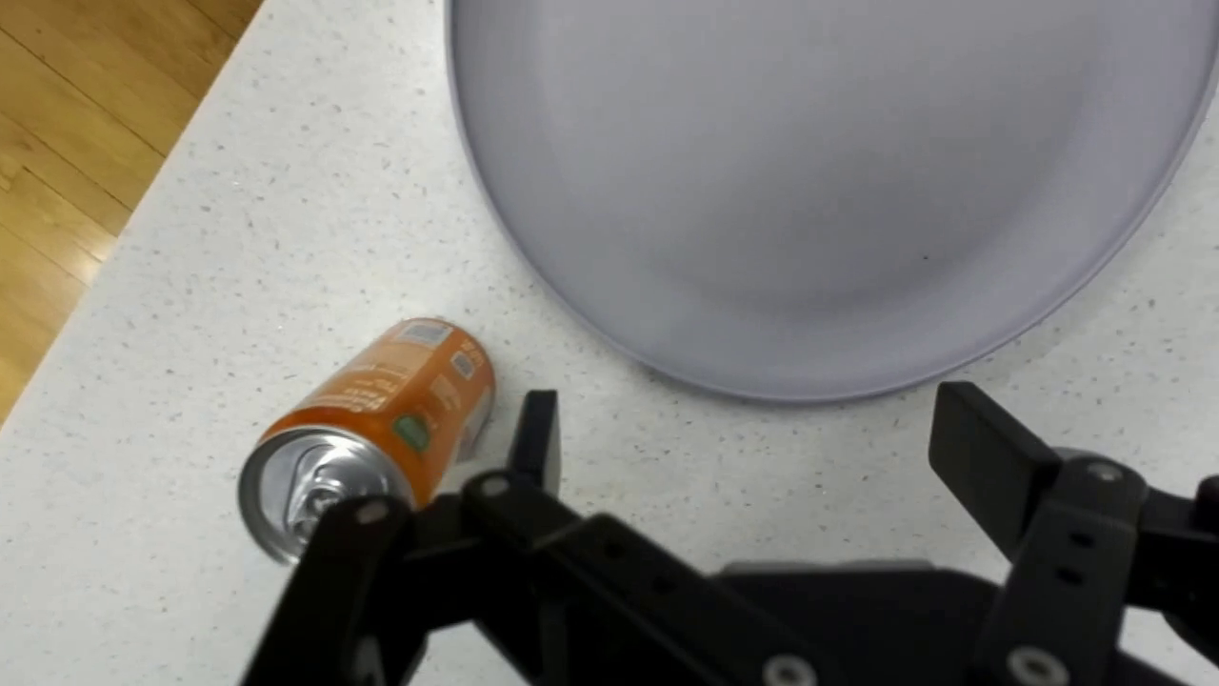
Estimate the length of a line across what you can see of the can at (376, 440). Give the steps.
Real size ≈ 10.8 cm
Edges: (254, 541), (486, 351)
Size in the image = sqrt((486 - 254)^2 + (541 - 351)^2) = 300 px
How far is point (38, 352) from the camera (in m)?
1.238
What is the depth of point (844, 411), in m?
0.289
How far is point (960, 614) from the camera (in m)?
0.089
